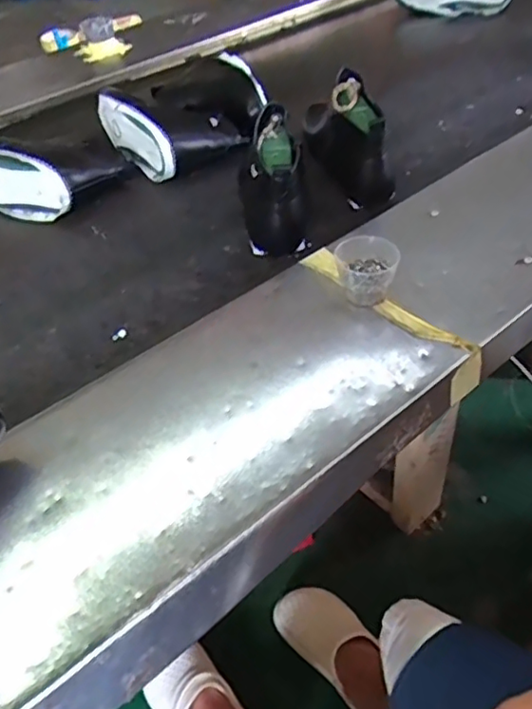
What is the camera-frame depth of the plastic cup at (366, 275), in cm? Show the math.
Edges: (366, 234), (366, 307)
Real size across the line of sight ≈ 7.5 cm
Size in the image = 307 - 234 = 73 px
Focal length ≈ 600 px
Distance from the camera = focal length · real size / size in the image = 600 · 7.5 / 73 = 61.6 cm
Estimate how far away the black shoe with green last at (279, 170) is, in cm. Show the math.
Edges: (267, 104), (282, 256)
Real size across the line of sight ≈ 19.7 cm
Size in the image = √((282 - 267)² + (256 - 104)²) = 153 px
Distance from the camera = focal length · real size / size in the image = 600 · 19.7 / 153 = 77.3 cm
